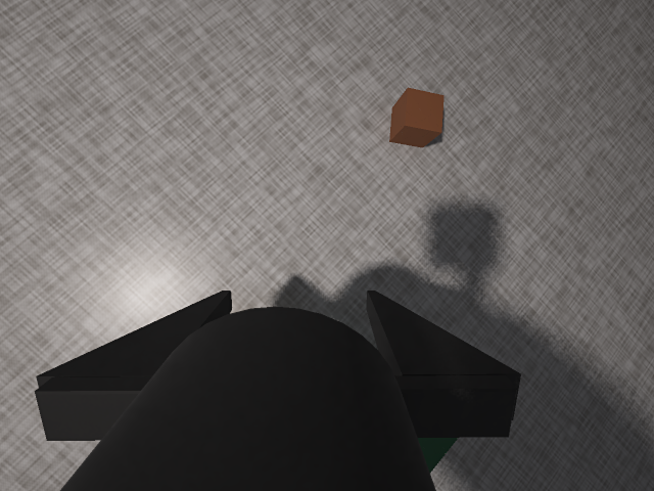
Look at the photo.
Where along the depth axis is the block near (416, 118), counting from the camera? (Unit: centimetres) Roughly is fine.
~23 centimetres
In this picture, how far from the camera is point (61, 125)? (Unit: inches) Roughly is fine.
~8 inches
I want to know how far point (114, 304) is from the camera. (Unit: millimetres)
~207 millimetres
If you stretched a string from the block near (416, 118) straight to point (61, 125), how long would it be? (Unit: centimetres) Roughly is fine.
~24 centimetres
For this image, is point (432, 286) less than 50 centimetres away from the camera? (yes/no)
yes
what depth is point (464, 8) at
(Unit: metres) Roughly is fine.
~0.28 metres
